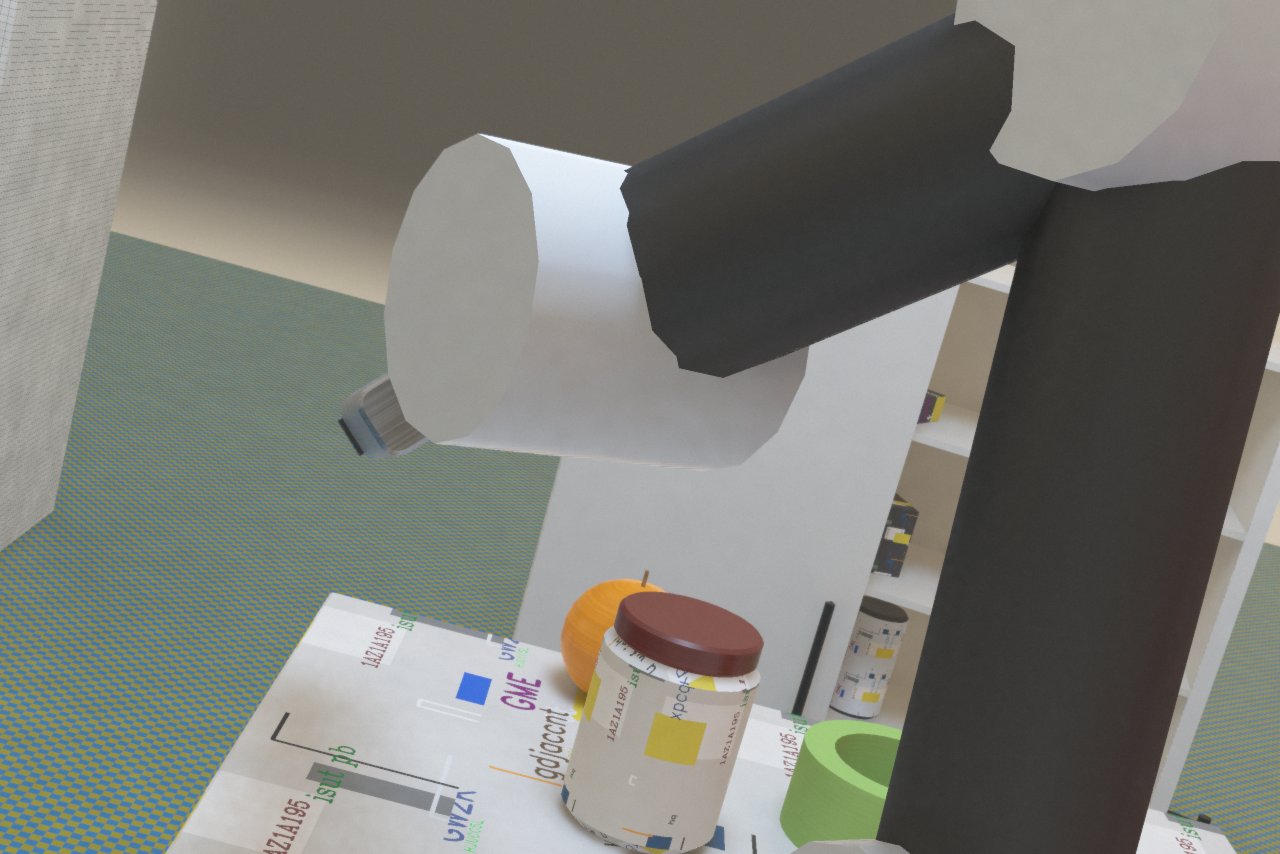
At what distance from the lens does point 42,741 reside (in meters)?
2.196

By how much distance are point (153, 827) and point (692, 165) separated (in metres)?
1.725

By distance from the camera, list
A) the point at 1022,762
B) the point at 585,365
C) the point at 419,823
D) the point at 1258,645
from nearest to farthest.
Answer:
1. the point at 1022,762
2. the point at 585,365
3. the point at 419,823
4. the point at 1258,645

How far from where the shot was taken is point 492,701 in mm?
1040

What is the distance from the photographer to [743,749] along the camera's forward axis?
1.071 m

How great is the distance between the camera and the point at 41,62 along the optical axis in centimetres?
234.4

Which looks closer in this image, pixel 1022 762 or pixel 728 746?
pixel 1022 762

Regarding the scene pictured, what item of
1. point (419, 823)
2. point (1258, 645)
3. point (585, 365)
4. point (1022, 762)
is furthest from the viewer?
point (1258, 645)

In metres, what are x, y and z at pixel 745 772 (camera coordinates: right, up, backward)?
(0.060, -0.196, -1.038)

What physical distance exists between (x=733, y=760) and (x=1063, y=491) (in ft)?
1.528

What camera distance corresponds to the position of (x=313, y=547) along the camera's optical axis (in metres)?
3.134

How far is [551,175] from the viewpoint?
527 mm

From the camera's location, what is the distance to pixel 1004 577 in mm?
486

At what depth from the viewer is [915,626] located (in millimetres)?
2129

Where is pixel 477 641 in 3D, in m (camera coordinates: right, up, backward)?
(-0.100, -0.132, -1.125)

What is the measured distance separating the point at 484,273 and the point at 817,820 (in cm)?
50.4

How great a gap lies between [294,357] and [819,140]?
403.1 cm

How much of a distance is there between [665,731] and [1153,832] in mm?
395

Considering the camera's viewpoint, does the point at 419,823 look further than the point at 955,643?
Yes

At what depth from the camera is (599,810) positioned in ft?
2.953

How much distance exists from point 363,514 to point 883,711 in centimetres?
156.0

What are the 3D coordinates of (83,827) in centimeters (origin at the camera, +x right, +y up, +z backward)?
(-61.7, -44.4, -202.8)
